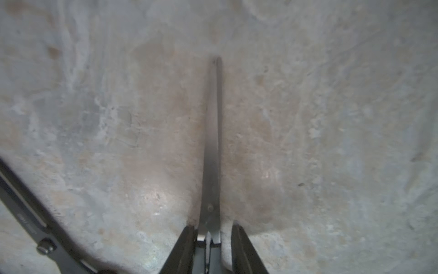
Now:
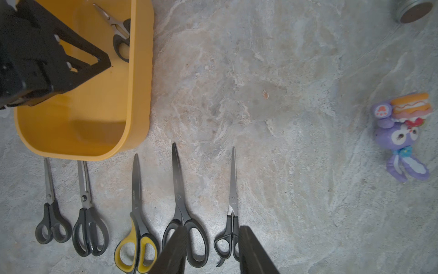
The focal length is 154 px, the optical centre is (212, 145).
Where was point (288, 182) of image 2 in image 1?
[309, 161]
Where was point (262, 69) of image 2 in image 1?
out of view
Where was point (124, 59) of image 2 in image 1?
out of view
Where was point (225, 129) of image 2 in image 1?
[85, 34]
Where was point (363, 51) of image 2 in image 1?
out of view
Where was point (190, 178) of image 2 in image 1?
[60, 200]
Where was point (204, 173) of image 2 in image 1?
[87, 182]
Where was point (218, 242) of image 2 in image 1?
out of view
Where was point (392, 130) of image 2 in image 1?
out of view
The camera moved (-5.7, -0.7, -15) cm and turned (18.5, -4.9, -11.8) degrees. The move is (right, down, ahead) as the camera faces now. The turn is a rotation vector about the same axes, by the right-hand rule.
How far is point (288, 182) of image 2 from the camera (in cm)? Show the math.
Match in image 1: (309, 161)
Lens distortion: small
With the camera's turn undone = (309, 161) rotated by (-18.5, 4.9, 11.8) degrees = (330, 244)
Shift in y = 244 - 182 = 62 px
Pixels from centre = 244 - 145 = 99 px
Depth = (focal length · move down - pixels from centre · move ahead) / shift = (154 · (-0.7) - 99 · (-15)) / 62 = (-107.8 - (-1485)) / 62 = 1377.2 / 62 = 22.2 cm
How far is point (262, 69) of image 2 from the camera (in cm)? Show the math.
Match in image 1: out of view, so can't triangulate
Depth by eye ≈ 21.8 cm
